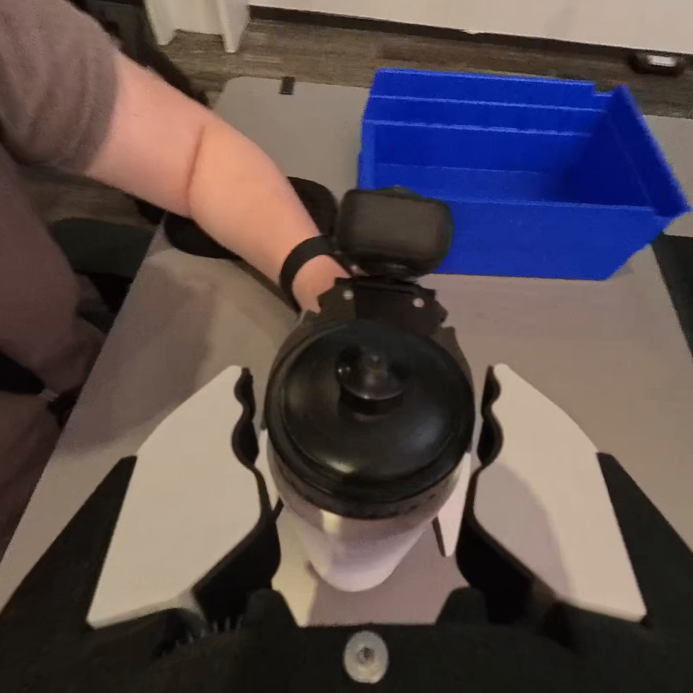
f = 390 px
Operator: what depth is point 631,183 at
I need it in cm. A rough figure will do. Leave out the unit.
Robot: 41
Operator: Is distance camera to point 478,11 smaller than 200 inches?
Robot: yes
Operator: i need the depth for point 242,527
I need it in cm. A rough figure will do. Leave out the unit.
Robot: 7
